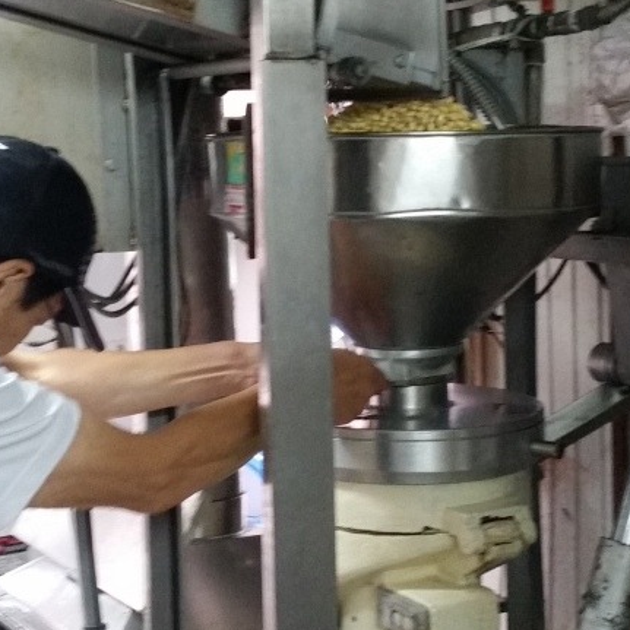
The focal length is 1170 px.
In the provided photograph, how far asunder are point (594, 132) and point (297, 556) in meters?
0.63

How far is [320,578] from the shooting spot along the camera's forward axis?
4.16 feet

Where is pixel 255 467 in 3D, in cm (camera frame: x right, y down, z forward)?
(-15, 37, 285)

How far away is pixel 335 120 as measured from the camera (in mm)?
1523

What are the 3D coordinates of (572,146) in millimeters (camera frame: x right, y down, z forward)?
(312, -204, 1402)

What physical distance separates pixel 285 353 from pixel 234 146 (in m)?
0.34

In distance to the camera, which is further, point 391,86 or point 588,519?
point 588,519

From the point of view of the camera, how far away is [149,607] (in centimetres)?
166

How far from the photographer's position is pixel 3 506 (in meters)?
1.14

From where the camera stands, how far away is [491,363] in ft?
7.56

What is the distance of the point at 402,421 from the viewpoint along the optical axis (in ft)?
4.88

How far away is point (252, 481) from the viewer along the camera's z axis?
120 inches

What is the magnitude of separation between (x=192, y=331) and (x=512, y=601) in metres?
0.71

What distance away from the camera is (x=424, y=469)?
1.43m

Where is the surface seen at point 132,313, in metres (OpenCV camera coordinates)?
(-0.35, 0.00, 2.25)

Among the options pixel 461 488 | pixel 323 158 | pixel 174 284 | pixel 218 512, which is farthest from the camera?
pixel 218 512

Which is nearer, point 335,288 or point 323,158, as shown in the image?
point 323,158

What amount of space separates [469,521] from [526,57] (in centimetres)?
76

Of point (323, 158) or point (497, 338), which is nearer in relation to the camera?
point (323, 158)

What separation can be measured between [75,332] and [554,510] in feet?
3.06

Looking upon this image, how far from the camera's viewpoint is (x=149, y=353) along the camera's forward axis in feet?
5.04

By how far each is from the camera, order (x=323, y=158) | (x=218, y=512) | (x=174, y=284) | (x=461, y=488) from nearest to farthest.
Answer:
(x=323, y=158) → (x=461, y=488) → (x=174, y=284) → (x=218, y=512)

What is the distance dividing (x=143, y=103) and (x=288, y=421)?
0.66 metres
